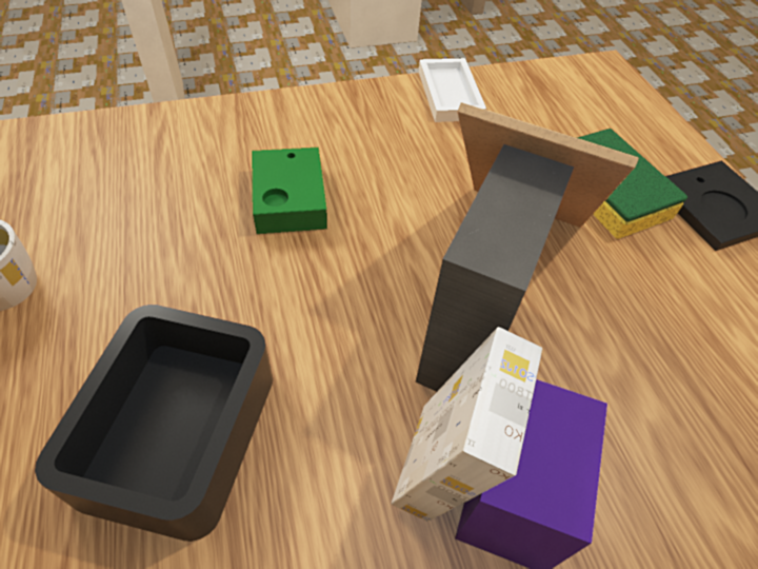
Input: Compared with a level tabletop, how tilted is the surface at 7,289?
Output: 85 degrees
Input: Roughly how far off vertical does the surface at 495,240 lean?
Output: 90 degrees
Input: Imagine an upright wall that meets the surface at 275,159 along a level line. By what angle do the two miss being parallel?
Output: 90 degrees
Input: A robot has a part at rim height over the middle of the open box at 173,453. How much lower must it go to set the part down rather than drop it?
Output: 3.5 centimetres
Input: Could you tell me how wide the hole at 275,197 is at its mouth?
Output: 2.1 centimetres
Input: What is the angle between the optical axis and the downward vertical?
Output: 38 degrees
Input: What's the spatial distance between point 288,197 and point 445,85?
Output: 23.9 centimetres
